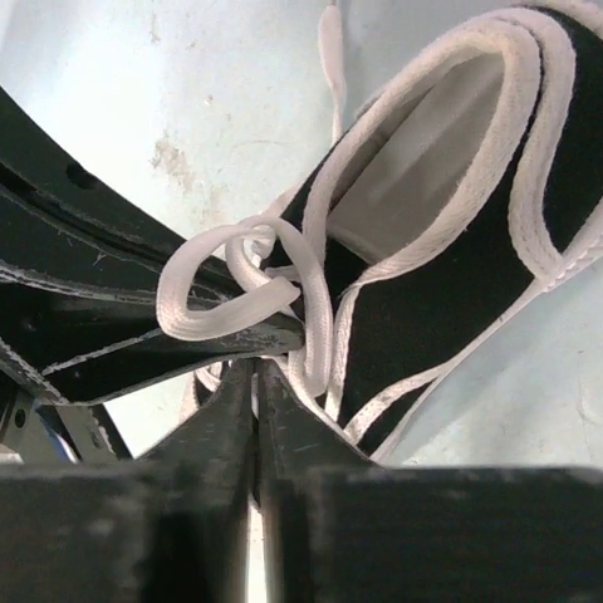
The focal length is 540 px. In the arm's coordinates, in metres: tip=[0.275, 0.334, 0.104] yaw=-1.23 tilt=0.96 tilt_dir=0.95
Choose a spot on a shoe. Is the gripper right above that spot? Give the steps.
Shoe: pixel (511, 156)
Where the gripper would land: (402, 318)
Error right in the image ≈ 0.061 m
Error up in the image ≈ 0.053 m
Image right, in the arm's axes = (cos(yaw), sin(yaw)) = (cos(-1.23), sin(-1.23)) = (0.334, -0.942)
Image up, in the arm's axes = (-sin(yaw), cos(yaw)) = (0.942, 0.334)
Move = error right × image right + error up × image up = 0.061 × (0.334, -0.942) + 0.053 × (0.942, 0.334) = (0.070, -0.040) m
New position = tip + move = (0.275, 0.334) + (0.070, -0.040) = (0.345, 0.294) m
Length of the move = √(0.070² + (-0.040)²) = 0.081 m
Lined up (within 0.02 m)? 0.081 ≥ 0.02, so no
